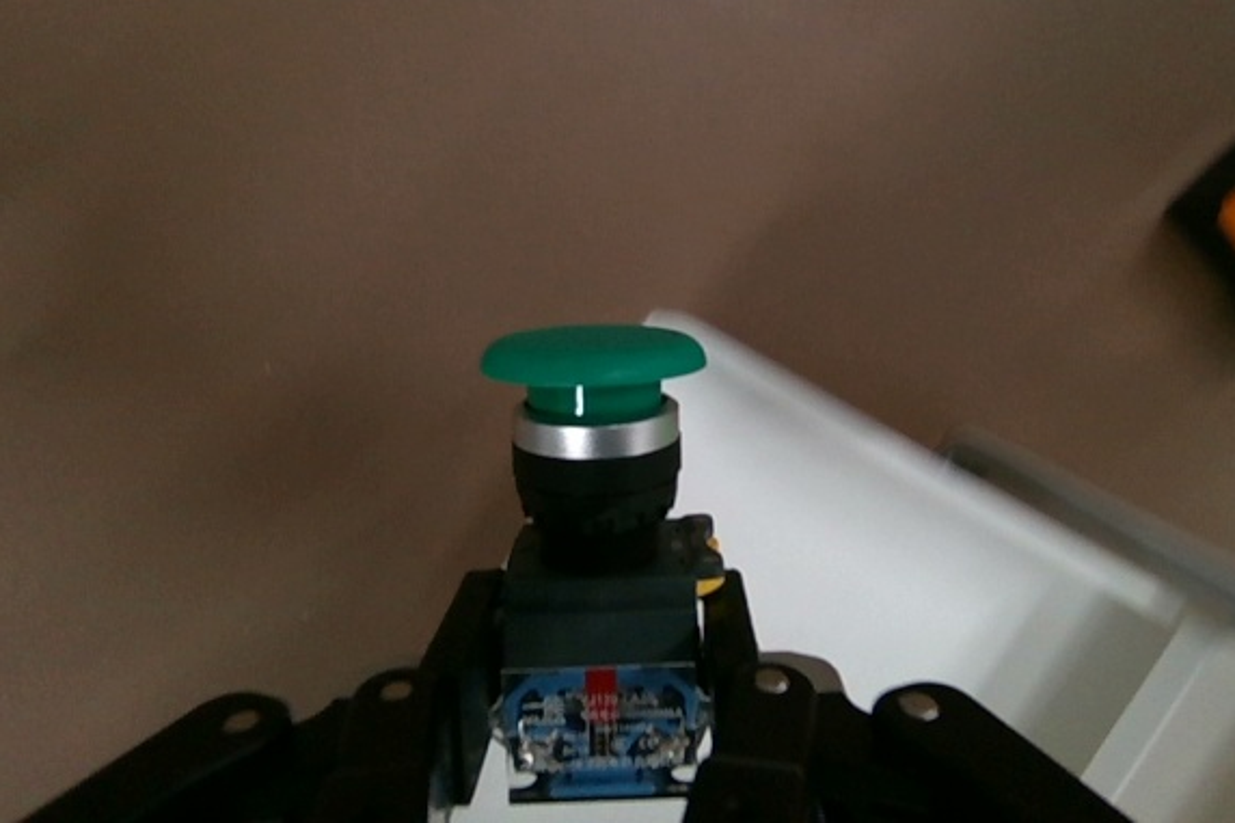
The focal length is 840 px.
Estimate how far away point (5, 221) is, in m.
0.318
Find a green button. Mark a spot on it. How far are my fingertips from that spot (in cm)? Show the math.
Where the fingertips would meet: at (602, 612), depth: about 16.4 cm
Green button: at (588, 374), depth: about 13.5 cm
Ahead = object depth - fingertip depth = 13.5 - 16.4 = -2.9 cm
Right of the fingertips: about 0.0 cm
Down from the fingertips: about -4.9 cm
Total distance = sqrt(ahead^2 + right^2 + down^2) = sqrt((-2.9)^2 + 0.0^2 + (-4.9)^2) = 5.7 cm
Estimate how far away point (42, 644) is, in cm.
34.6
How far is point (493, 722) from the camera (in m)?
0.138
